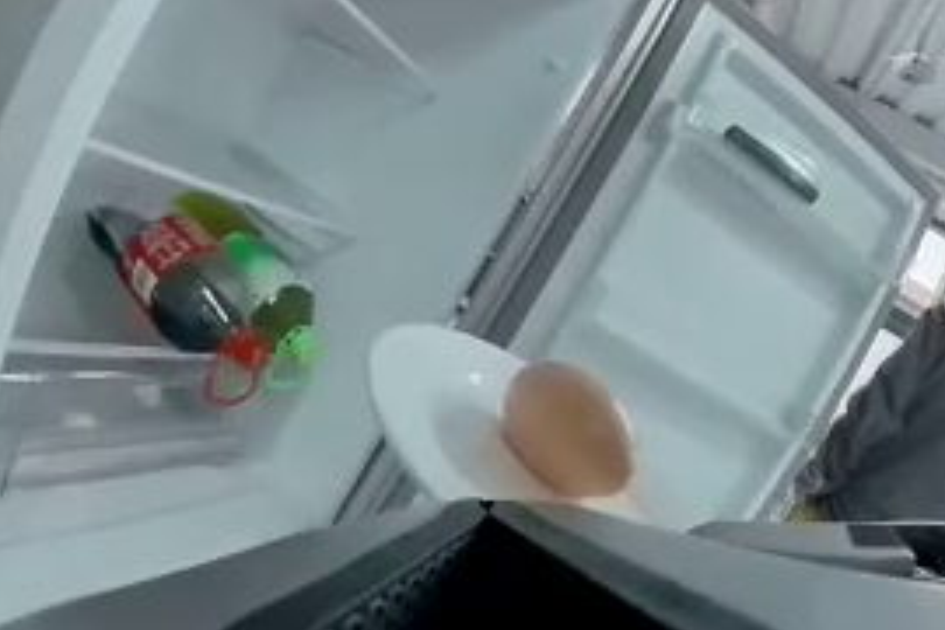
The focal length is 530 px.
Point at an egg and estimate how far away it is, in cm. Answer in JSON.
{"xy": [572, 435], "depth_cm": 17.4}
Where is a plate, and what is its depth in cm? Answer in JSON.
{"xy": [439, 386], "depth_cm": 18.6}
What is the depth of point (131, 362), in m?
0.413
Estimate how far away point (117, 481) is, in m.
0.438
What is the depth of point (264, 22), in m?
0.666
